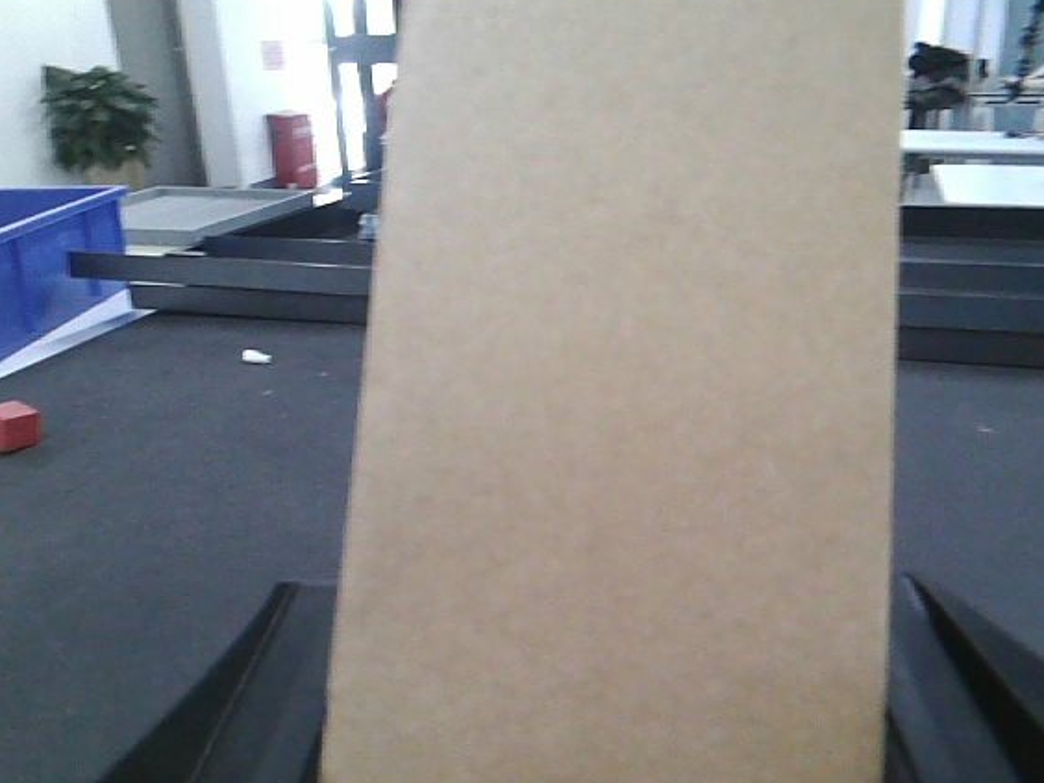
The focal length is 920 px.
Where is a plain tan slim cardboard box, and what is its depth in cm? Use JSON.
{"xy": [619, 437], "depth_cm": 9.0}
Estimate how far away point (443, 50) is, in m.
0.095
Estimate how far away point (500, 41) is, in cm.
9.5
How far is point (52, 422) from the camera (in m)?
0.940
